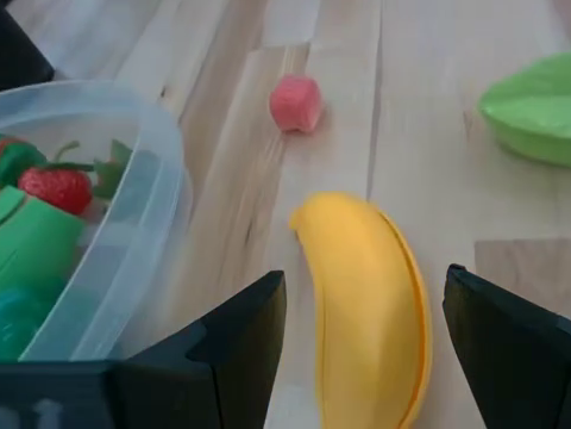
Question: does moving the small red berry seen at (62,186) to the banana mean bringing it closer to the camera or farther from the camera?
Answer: closer

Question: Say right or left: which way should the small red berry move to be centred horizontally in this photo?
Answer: right

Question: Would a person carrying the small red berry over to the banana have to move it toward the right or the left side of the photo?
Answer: right

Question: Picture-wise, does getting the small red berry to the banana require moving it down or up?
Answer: down

